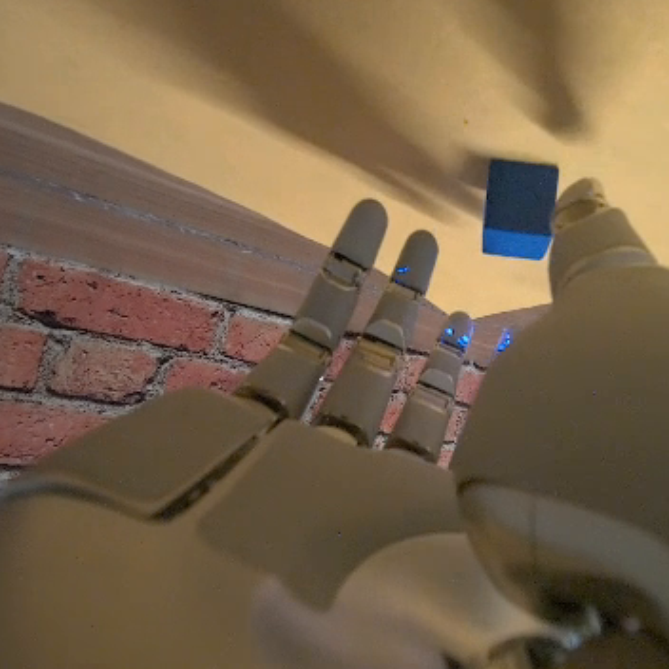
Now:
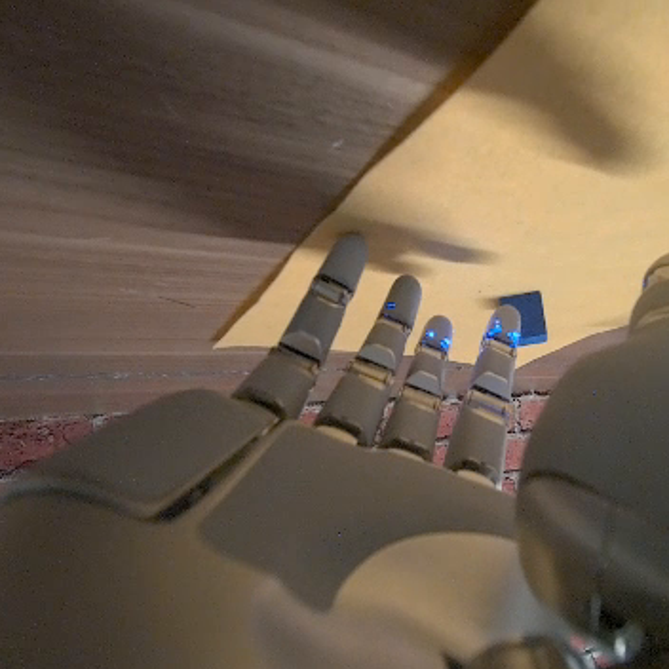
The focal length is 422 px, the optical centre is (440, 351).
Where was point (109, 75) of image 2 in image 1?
out of view
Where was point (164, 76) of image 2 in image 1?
out of view
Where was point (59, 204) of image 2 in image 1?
out of view
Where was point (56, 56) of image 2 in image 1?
out of view
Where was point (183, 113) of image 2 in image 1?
out of view
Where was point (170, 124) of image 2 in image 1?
out of view
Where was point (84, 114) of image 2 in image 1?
out of view
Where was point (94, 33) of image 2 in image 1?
out of view
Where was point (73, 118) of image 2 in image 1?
out of view
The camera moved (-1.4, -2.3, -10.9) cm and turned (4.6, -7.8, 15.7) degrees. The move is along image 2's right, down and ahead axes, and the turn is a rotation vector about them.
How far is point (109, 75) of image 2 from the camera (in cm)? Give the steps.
Match in image 1: out of view, so can't triangulate
Estimated depth ≈ 9.7 cm
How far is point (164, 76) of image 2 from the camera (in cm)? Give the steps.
Match in image 1: out of view, so can't triangulate
Estimated depth ≈ 9.9 cm
